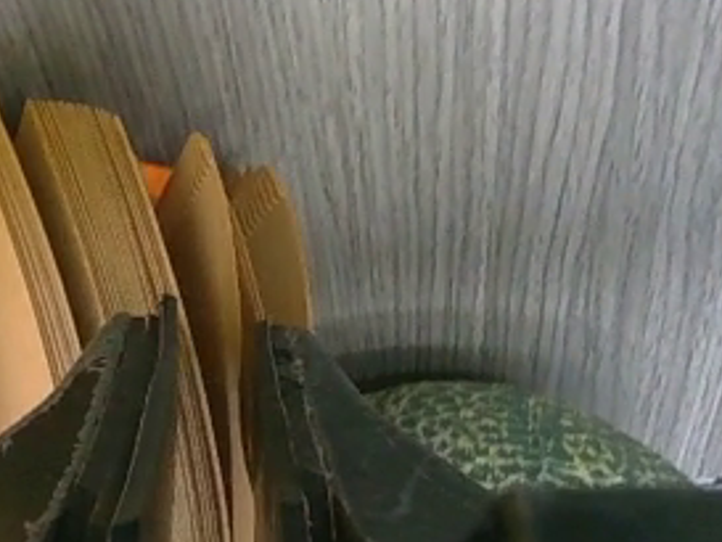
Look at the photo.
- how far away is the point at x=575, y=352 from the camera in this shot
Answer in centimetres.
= 24.9
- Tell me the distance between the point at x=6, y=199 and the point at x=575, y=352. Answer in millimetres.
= 143
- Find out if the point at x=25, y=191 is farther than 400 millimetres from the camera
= No
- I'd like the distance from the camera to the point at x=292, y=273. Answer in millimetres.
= 177
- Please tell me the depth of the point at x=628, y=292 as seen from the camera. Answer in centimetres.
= 23.2
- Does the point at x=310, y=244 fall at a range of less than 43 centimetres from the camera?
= Yes
